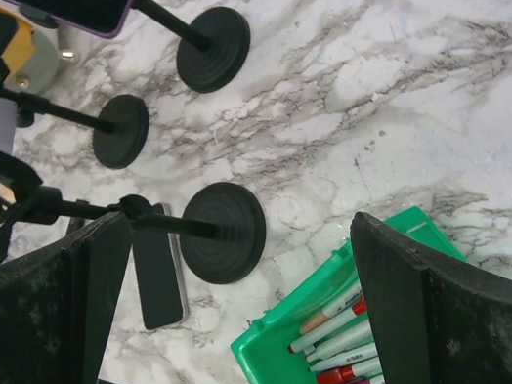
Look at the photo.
[request] If the camera image were mistakenly flipped horizontally, would the phone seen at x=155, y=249 appear to the left or right of the gripper?
[reply] right
[request] If the gripper moved left, as seen from its wrist camera, would that carry it toward the phone?
[reply] yes
